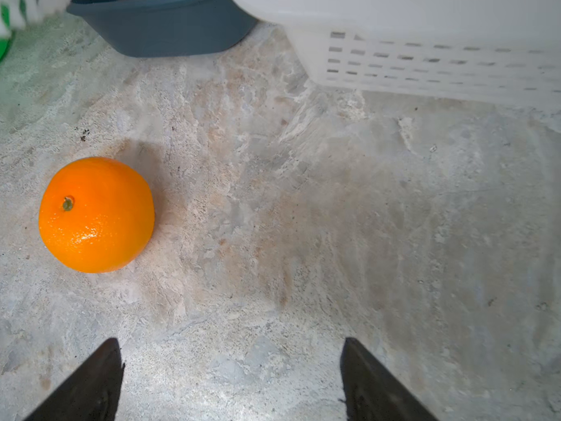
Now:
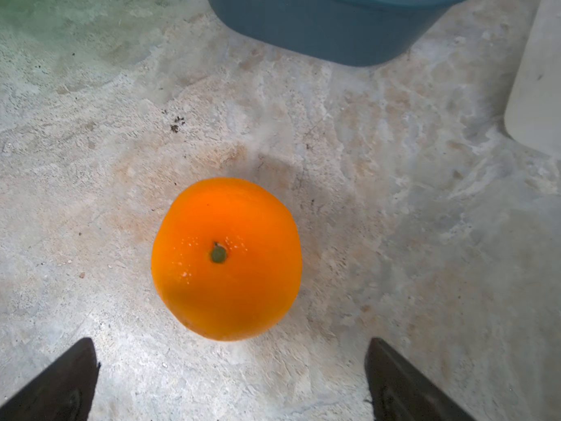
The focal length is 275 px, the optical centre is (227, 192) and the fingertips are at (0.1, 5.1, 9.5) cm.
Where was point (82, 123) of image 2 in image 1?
[25, 150]
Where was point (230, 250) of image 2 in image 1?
[75, 199]
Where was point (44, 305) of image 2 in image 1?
[5, 283]
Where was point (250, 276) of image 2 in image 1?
[90, 215]
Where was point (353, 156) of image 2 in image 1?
[205, 127]
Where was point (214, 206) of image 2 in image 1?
[70, 174]
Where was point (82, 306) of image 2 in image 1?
[28, 279]
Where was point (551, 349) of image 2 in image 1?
[372, 246]
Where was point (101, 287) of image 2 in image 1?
[40, 263]
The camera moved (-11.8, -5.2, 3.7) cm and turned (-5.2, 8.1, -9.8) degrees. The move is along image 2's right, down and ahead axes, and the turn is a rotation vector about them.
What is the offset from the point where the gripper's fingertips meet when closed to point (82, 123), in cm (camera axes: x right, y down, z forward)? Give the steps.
Match in image 1: (25, 150)
Lens distortion: small
With the camera's turn undone = (25, 150) rotated by (5.2, -8.1, 9.8) degrees = (-34, 74)
Disparity in x = -34 - 82 = -116 px
Pixels from centre = -34 - 227 = -261 px
Depth = (focal length * move right - pixels from centre * move ahead) / disparity = (275 * (-11.8) - (-261) * 3.7) / (-116) = (-3245 - (-965.7)) / (-116) = -2279.3 / (-116) = 19.6 cm
Right of the camera ≈ -10.3 cm
Down from the camera ≈ -4.6 cm
From the fingertips = (right, down, depth) - fingertips = (-10.3, -4.6, 19.6) - (0.1, 5.1, 9.5) = (-10.4, -9.7, 10.1) cm
If I closed now, would that point be between the fingertips? no
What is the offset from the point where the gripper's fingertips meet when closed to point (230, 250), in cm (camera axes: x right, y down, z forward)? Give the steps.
Match in image 1: (75, 199)
Lens distortion: small
With the camera's turn undone = (75, 199) rotated by (5.2, -8.1, 9.8) degrees = (22, 141)
Disparity in x = 22 - 230 = -208 px
Pixels from centre = 22 - 227 = -205 px
Depth = (focal length * move right - pixels from centre * move ahead) / disparity = (275 * (-11.8) - (-205) * 3.7) / (-208) = (-3245 - (-758.5)) / (-208) = -2486.5 / (-208) = 12.0 cm
Right of the camera = (x - centre x) * depth / focal length = (230 - 227) * 12.0 / 275 = 0.1 cm
Down from the camera = (y - centre y) * depth / focal length = (250 - 192) * 12.0 / 275 = 2.5 cm
From the fingertips = (right, down, depth) - fingertips = (0.1, 2.5, 12.0) - (0.1, 5.1, 9.5) = (0.0, -2.6, 2.5) cm
If I closed now, would that point be between the fingertips? no
